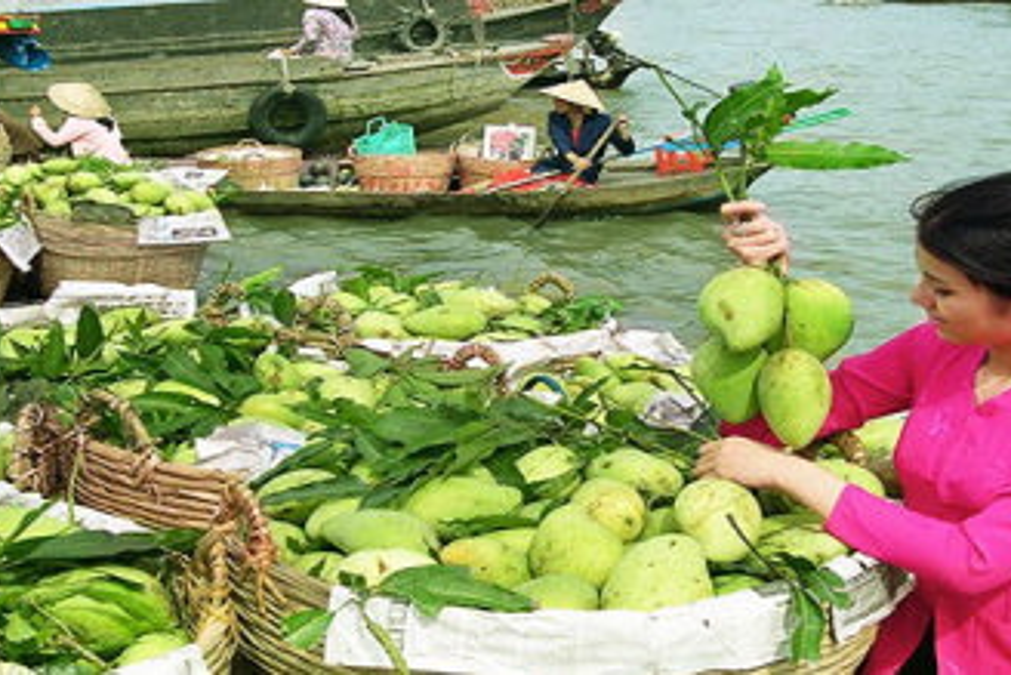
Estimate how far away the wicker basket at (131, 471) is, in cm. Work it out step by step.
Endpoints: (16, 419), (237, 486)
Physical size: about 39.8 cm
Size in the image = sqrt((237 - 16)^2 + (486 - 419)^2) = 231 px
Focal length: about 1370 px
Depth = focal length * physical size / size in the image = 1370 * 39.8 / 231 = 236.0 cm
